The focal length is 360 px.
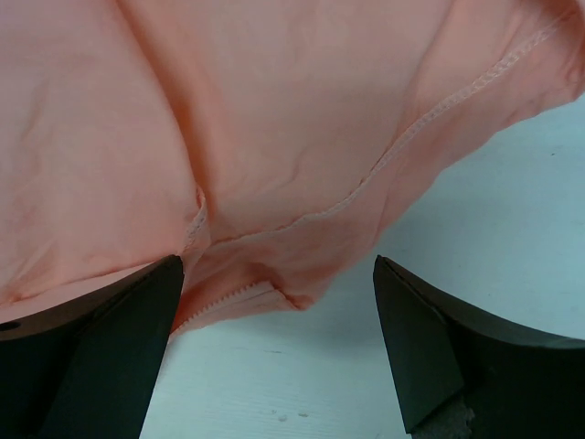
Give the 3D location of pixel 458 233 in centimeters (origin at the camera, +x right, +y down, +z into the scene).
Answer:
(8.0, 0.4, 17.3)

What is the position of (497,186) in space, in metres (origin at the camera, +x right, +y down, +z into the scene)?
(0.093, -0.018, 0.161)

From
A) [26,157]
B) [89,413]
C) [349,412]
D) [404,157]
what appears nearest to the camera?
[89,413]

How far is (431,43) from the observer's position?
0.142 m

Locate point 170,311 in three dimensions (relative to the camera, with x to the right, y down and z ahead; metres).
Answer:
(-0.046, 0.033, 0.135)

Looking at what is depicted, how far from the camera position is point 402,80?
14.9 cm

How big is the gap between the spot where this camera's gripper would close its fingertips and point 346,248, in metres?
0.044

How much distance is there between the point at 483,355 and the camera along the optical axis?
6.6 cm

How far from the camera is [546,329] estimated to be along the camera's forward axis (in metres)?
0.185

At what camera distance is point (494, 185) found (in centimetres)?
16.2

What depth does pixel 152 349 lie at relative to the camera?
0.118 meters

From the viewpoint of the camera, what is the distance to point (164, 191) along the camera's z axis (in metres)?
0.179

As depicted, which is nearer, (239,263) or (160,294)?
(160,294)

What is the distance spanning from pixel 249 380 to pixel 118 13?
0.211 m

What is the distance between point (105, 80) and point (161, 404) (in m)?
0.213

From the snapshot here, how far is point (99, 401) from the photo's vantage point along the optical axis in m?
0.086

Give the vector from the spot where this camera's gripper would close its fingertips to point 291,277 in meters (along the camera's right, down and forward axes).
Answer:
(0.005, 0.011, 0.041)

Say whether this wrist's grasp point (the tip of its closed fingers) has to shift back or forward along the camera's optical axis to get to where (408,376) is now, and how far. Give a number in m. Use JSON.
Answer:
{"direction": "back", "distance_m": 0.041}

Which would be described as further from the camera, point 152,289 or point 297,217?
point 297,217

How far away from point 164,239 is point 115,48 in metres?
0.092

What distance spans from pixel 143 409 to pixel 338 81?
5.61 inches

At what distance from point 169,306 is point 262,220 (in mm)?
64

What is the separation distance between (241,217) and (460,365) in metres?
0.124

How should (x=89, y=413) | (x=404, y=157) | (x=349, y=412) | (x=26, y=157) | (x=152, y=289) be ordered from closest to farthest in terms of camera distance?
(x=89, y=413)
(x=152, y=289)
(x=404, y=157)
(x=26, y=157)
(x=349, y=412)

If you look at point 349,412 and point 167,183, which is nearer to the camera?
point 167,183

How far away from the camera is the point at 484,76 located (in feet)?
0.465

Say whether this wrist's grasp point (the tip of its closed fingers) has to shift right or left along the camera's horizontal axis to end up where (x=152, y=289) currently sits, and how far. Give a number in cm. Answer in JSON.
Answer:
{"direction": "left", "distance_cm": 4.0}
